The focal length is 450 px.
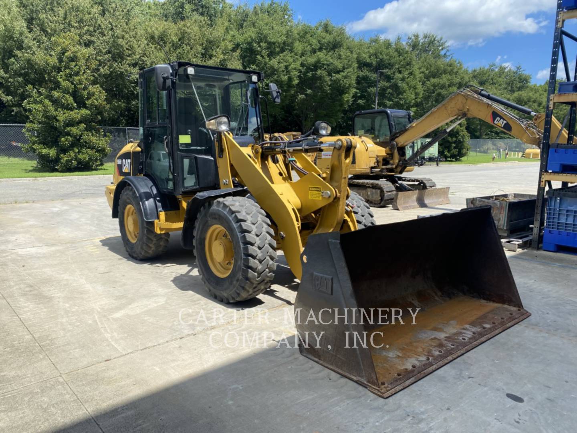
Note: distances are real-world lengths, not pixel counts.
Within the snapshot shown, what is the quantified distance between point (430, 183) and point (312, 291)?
1169 cm

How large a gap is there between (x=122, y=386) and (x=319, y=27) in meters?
34.6

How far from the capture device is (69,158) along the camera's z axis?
852 inches

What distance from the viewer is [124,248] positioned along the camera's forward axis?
7734 mm

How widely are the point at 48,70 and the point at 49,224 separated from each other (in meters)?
15.2

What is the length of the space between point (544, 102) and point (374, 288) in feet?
248

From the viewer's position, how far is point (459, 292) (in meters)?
4.93

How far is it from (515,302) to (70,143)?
21769mm

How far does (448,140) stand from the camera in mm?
39281

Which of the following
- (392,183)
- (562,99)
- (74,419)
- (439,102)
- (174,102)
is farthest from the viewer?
(439,102)

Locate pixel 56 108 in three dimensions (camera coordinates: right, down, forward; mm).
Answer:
(-11045, -5117, 21438)

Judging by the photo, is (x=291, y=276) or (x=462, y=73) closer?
(x=291, y=276)

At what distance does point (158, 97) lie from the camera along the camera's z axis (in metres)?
6.34

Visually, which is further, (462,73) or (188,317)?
(462,73)

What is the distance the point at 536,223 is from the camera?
7859 mm

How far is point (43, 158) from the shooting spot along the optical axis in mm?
21828

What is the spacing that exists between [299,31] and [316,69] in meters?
3.70

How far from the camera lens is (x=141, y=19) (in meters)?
35.0

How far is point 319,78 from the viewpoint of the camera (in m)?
30.8

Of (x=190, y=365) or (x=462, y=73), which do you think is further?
(x=462, y=73)

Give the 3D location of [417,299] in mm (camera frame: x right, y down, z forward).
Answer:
(1318, 846, 4609)

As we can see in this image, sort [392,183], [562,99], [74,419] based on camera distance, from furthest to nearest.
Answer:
[392,183] > [562,99] > [74,419]

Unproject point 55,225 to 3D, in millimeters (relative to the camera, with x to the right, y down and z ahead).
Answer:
(-4984, 202, 9656)
